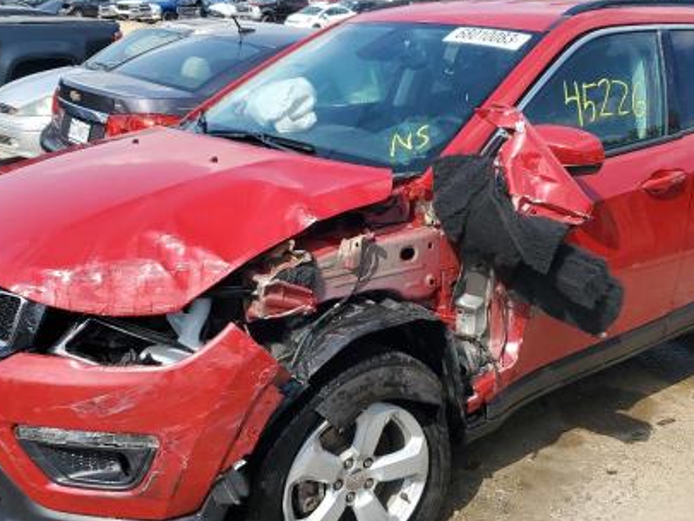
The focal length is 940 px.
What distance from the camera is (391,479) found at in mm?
3102

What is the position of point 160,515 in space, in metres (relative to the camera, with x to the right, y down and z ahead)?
(-0.53, 0.72, 2.66)

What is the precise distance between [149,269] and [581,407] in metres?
2.59

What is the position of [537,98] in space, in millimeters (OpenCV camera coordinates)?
(711, -605, 3488)

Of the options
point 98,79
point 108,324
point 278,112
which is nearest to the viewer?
point 108,324

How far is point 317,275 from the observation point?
2.84 metres

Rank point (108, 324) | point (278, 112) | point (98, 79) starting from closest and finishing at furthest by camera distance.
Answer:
point (108, 324) → point (278, 112) → point (98, 79)

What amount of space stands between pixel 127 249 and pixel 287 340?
1.75 feet

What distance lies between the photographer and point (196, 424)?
102 inches

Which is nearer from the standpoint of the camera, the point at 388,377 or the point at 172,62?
the point at 388,377

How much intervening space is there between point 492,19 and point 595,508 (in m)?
2.00

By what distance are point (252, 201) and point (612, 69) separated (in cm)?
176

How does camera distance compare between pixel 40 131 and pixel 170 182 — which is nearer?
pixel 170 182

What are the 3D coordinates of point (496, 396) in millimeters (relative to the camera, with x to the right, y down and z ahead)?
(545, 498, 3400)

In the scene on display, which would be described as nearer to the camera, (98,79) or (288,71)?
(288,71)

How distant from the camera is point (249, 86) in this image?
14.1 ft

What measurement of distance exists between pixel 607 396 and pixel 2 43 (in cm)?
950

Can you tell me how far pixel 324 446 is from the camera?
9.78ft

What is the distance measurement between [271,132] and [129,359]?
1.36 metres

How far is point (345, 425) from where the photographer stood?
9.46ft

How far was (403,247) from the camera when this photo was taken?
10.1 feet

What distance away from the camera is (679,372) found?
500 cm

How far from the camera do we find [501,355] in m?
3.39
